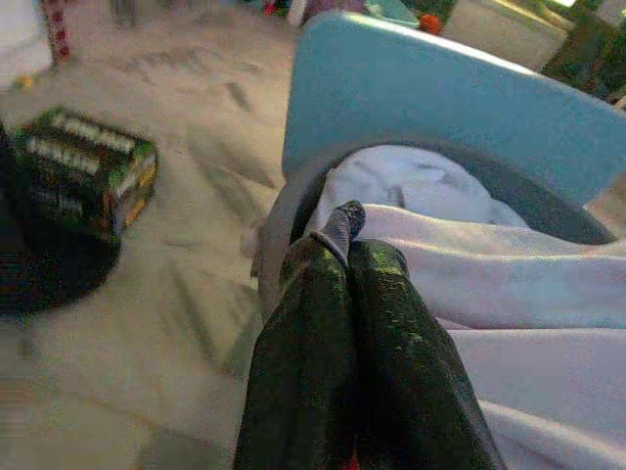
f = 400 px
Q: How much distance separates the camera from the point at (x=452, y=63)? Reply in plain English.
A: 36.4 cm, roughly.
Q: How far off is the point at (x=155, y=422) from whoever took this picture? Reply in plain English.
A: Around 66.3 cm.
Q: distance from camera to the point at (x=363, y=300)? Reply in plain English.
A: 6.8 cm, roughly.
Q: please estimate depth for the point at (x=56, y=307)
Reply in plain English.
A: The camera is 75.4 cm from the point at (x=56, y=307).
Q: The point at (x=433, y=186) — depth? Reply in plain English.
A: Somewhere near 33.0 cm.
